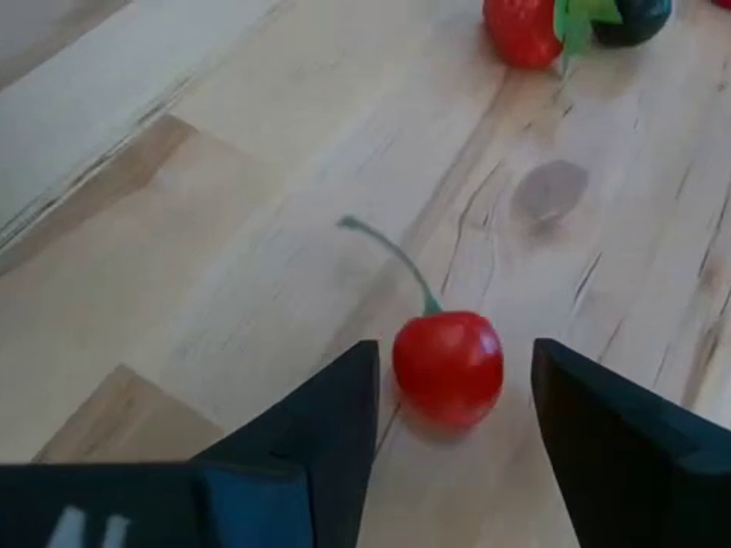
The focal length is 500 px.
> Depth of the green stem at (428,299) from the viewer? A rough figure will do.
About 123 mm
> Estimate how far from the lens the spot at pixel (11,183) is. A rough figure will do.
About 138 mm
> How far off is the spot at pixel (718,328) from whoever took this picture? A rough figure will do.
About 118 mm
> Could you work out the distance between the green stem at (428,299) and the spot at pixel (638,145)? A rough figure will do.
About 84 mm
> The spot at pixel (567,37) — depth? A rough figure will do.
About 145 mm
